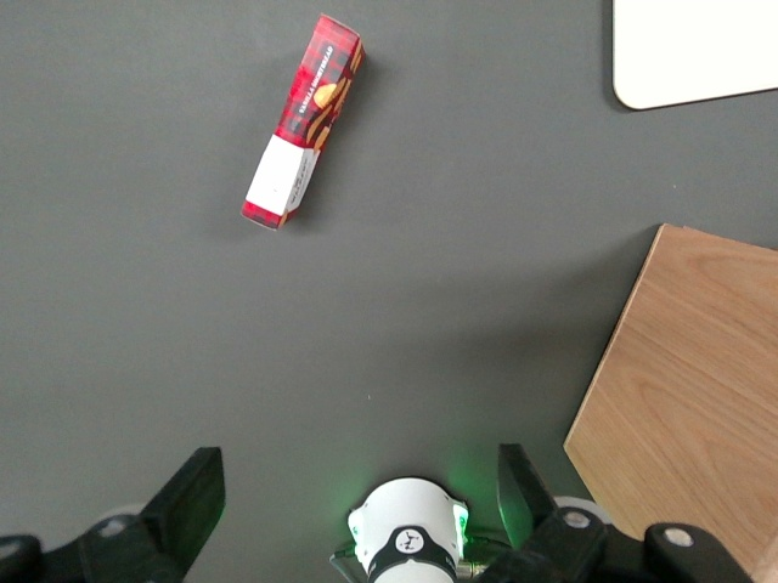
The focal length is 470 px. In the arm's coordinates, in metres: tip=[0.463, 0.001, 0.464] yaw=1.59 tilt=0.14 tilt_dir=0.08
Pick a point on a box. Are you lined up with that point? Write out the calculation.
Box: at (333, 55)
Spot straight below the gripper: (377, 232)
Gap right in the image: about -0.036 m
Gap up in the image: about 0.188 m
Image right, in the arm's axes = (cos(yaw), sin(yaw)) = (cos(1.59), sin(1.59)) = (-0.019, 1.000)
Image up, in the arm's axes = (-sin(yaw), cos(yaw)) = (-1.000, -0.019)
Move = gap right * image right + gap up * image up = -0.036 * (-0.019, 1.000) + 0.188 * (-1.000, -0.019) = (-0.187, -0.040) m
Goal = tip + move = (0.463, 0.001) + (-0.187, -0.040) = (0.276, -0.039) m
Length of the move = sqrt((-0.187)^2 + (-0.040)^2) = 0.191 m
Lined up (within 0.02 m)? 0.191 >= 0.02, so no
